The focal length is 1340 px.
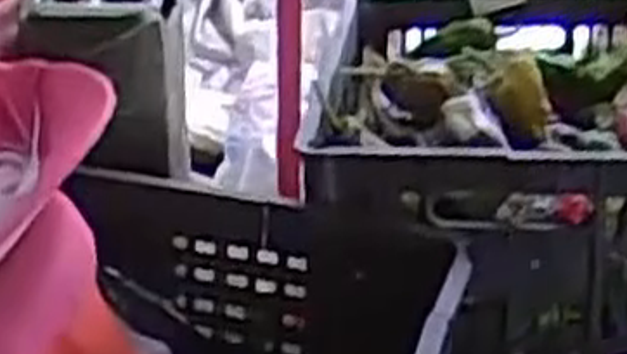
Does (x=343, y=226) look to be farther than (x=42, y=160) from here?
Yes

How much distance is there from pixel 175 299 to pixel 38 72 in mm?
235

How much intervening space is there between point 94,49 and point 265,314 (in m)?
0.292

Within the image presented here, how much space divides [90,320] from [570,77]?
0.614 m

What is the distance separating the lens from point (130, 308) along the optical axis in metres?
1.084

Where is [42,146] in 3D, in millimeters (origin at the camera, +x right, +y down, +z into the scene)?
(-216, -24, 1059)

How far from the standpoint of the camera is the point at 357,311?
3.818 ft

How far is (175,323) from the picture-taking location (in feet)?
3.639

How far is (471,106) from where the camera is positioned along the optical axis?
1250 mm

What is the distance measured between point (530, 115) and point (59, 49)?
452 mm

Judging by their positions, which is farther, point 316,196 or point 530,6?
point 530,6

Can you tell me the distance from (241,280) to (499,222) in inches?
8.91

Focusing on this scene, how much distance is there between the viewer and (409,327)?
1167 millimetres

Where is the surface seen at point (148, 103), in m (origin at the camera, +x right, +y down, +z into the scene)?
(-0.166, -0.074, 1.338)

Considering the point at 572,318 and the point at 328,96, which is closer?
the point at 572,318

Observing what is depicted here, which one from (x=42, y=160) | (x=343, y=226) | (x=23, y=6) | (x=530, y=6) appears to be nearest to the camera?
(x=42, y=160)

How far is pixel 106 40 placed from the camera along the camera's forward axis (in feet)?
4.039

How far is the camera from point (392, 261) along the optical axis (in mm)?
1155

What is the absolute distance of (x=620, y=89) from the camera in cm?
131.8

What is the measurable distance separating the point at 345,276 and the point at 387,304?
45 mm

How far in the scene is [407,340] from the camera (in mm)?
1164

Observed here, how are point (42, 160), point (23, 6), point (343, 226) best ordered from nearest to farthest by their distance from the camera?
point (42, 160) → point (343, 226) → point (23, 6)

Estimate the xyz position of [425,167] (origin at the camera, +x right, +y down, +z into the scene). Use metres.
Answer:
(0.092, -0.008, 1.118)
